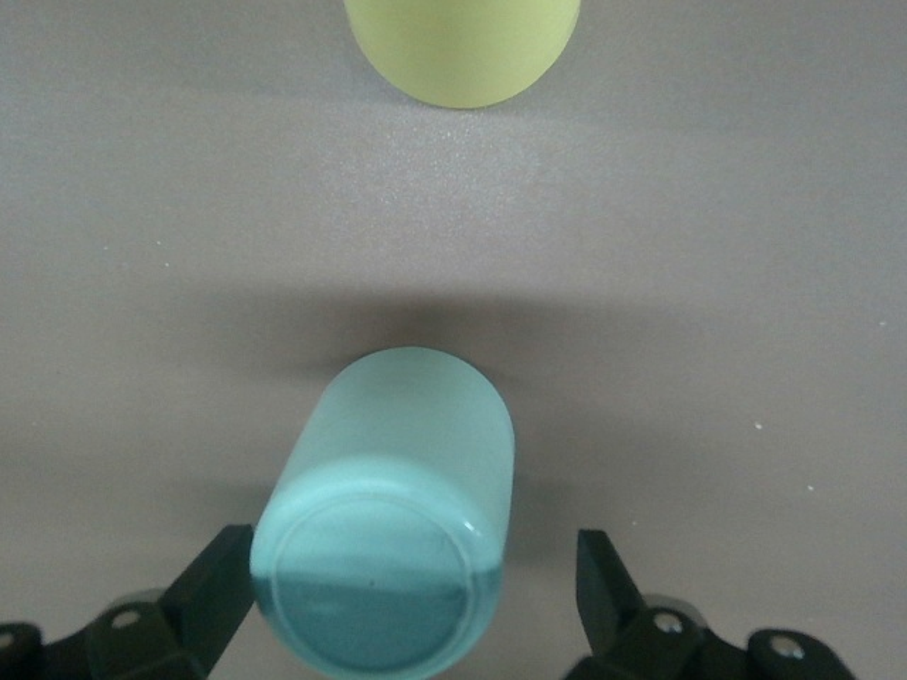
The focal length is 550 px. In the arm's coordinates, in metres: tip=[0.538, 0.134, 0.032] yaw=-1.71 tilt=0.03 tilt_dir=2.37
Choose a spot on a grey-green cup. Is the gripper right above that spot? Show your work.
Grey-green cup: pixel (390, 531)
Where the gripper would land: (421, 541)
Offset right in the picture ≈ -0.003 m
Offset up in the picture ≈ 0.026 m
Picture right, in the arm's axes = (cos(yaw), sin(yaw)) = (cos(-1.71), sin(-1.71)) = (-0.139, -0.990)
Picture up, in the arm's axes = (-sin(yaw), cos(yaw)) = (0.990, -0.139)
Move = offset right × picture right + offset up × picture up = -0.003 × (-0.139, -0.990) + 0.026 × (0.990, -0.139) = (0.026, -0.001) m
Goal = tip + move = (0.538, 0.134) + (0.026, -0.001) = (0.564, 0.133) m
Length of the move = √(0.026² + (-0.001)²) = 0.026 m
Lined up (within 0.02 m)? 0.026 ≥ 0.02, so no
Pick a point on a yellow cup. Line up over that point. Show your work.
Yellow cup: pixel (461, 50)
Where the gripper would land: (421, 541)
Offset right in the picture ≈ 0.013 m
Offset up in the picture ≈ 0.136 m
Picture right, in the arm's axes = (cos(yaw), sin(yaw)) = (cos(-1.71), sin(-1.71)) = (-0.139, -0.990)
Picture up, in the arm's axes = (-sin(yaw), cos(yaw)) = (0.990, -0.139)
Move = offset right × picture right + offset up × picture up = 0.013 × (-0.139, -0.990) + 0.136 × (0.990, -0.139) = (0.133, -0.032) m
Goal = tip + move = (0.538, 0.134) + (0.133, -0.032) = (0.671, 0.102) m
Length of the move = √(0.133² + (-0.032)²) = 0.137 m
Lined up already (within 0.02 m)? 0.137 ≥ 0.02, so no
